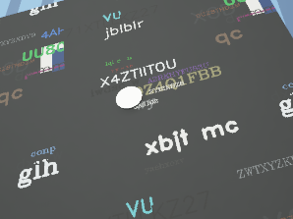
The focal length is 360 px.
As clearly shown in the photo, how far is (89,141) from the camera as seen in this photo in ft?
0.94

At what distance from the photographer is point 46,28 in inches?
14.91

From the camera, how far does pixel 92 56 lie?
0.34 meters

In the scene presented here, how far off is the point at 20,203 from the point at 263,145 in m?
0.18

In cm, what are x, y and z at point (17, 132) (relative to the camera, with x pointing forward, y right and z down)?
(30.9, -10.6, 1.8)

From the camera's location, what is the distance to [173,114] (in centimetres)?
28.2

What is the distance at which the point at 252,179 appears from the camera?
0.24 metres

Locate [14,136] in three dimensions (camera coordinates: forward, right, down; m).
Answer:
(0.307, -0.107, 0.022)

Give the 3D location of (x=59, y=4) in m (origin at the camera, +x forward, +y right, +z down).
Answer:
(0.398, -0.094, -0.114)

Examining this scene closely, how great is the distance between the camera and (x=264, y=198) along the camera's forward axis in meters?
0.23

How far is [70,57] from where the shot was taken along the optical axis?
0.35 meters

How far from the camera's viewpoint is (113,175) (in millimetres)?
264

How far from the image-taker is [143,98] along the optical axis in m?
0.30
